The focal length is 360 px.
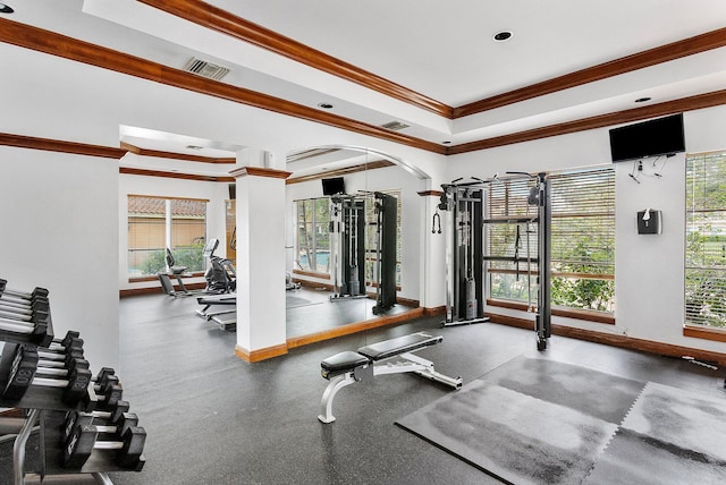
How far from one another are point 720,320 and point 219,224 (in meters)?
9.02

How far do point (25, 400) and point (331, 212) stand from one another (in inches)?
184

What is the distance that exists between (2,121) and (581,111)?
209 inches

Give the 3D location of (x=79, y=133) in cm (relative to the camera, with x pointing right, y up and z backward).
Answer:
(-216, 83, -275)

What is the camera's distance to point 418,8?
2.71m

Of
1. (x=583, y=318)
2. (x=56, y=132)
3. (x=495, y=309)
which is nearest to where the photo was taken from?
(x=56, y=132)

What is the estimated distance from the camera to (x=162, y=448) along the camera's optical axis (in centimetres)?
233

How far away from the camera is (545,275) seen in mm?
4461

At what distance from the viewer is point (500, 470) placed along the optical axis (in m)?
2.10

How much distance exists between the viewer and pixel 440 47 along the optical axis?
3.27 meters

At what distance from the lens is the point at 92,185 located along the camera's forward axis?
9.30 ft

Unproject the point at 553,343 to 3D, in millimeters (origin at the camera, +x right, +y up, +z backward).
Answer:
(2389, -1276, -4539)

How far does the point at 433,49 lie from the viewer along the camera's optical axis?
130 inches

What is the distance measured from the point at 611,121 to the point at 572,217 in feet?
4.09

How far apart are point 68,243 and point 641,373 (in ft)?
17.0

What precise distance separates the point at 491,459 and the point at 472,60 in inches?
134

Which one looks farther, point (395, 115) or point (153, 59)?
point (395, 115)

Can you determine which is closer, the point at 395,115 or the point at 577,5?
the point at 577,5

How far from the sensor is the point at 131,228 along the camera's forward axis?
795cm

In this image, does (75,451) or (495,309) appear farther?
(495,309)

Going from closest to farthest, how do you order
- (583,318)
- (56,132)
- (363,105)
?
1. (56,132)
2. (363,105)
3. (583,318)

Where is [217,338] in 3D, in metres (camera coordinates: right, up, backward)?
(-1.91, -1.25, -4.72)

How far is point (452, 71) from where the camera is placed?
12.4 feet
